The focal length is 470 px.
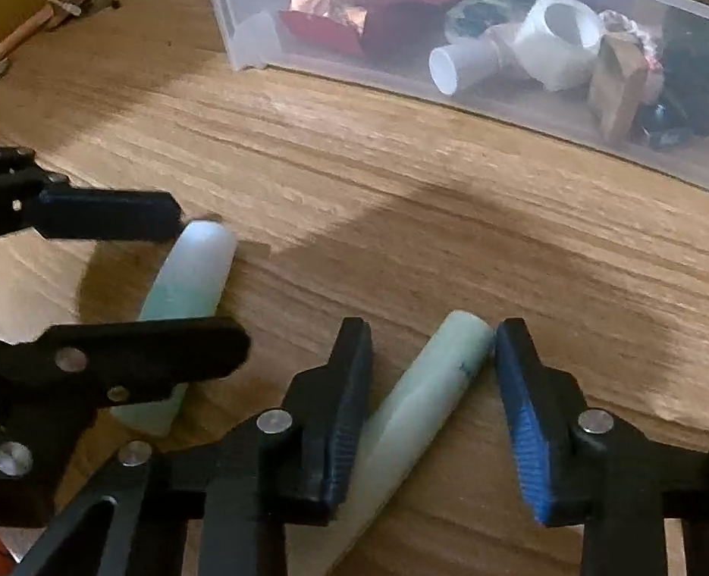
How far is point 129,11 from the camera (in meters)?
0.321

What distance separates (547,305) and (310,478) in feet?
0.301

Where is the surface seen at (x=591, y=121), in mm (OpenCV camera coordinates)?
(89, -62, 153)

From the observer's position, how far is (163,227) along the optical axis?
6.30 inches

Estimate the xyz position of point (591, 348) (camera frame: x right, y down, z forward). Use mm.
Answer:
(67, 19, 123)

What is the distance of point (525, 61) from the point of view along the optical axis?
0.147 metres

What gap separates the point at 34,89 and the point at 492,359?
14.13 inches

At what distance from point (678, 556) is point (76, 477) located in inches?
6.77

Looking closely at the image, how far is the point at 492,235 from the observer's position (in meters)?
0.150

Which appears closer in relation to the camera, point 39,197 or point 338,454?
point 338,454

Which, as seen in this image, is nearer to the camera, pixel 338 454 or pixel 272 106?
pixel 338 454

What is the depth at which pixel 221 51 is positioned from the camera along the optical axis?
24.6 cm

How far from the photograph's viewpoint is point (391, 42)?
172 millimetres

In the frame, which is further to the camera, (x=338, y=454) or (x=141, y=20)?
(x=141, y=20)

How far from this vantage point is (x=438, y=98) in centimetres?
18.6

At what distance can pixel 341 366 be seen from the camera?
0.338ft

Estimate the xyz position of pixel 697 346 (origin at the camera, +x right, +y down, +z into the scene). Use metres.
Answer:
(0.103, 0.022, 0.115)

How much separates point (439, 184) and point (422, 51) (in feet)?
0.185

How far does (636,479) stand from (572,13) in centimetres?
13.6

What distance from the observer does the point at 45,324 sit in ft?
0.511

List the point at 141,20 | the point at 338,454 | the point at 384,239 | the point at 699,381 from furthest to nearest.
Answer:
the point at 141,20, the point at 384,239, the point at 699,381, the point at 338,454

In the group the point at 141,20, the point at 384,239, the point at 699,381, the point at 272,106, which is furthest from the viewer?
the point at 141,20

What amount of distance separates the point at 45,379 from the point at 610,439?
0.106 metres
